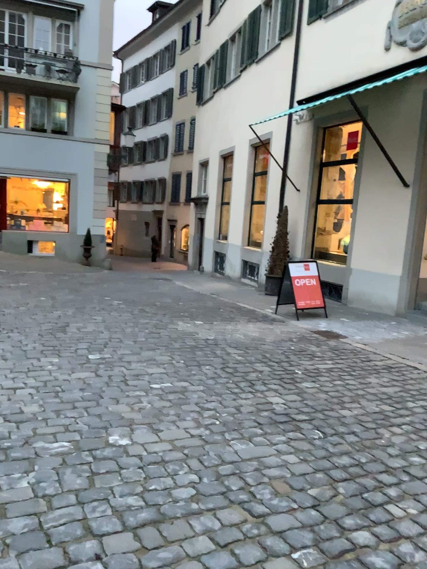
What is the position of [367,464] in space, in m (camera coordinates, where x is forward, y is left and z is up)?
(2.76, -0.91, -1.09)

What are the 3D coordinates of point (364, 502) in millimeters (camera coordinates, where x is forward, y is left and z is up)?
(2352, -761, -1121)

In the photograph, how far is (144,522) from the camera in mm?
2025

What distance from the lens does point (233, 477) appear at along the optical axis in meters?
2.48

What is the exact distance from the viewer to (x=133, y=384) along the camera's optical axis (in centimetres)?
379

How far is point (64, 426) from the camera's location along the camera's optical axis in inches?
113

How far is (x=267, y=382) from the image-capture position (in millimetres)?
4180

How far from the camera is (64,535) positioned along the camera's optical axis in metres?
1.89

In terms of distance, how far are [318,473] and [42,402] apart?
1.87 meters

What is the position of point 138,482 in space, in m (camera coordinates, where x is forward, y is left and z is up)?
(2.34, 0.37, -1.02)

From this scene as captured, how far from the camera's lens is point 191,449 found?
276cm

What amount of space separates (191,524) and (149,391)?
1.69 metres

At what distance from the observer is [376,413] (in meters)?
3.64

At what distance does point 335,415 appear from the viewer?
3508 millimetres

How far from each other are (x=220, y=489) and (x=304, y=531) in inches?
18.3
